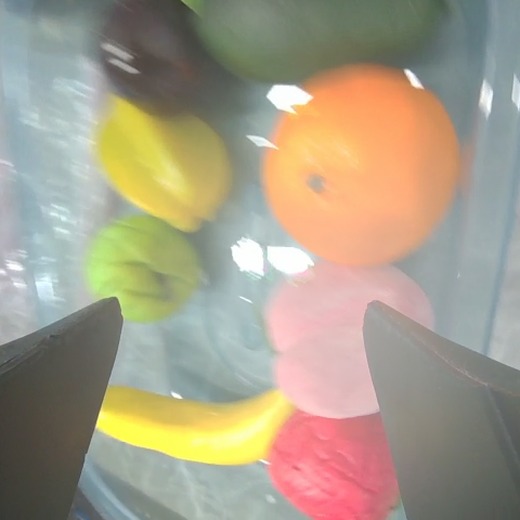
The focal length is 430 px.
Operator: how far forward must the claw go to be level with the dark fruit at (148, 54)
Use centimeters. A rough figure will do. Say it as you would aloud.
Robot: Eleven centimetres.
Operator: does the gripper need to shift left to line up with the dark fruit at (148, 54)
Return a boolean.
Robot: True
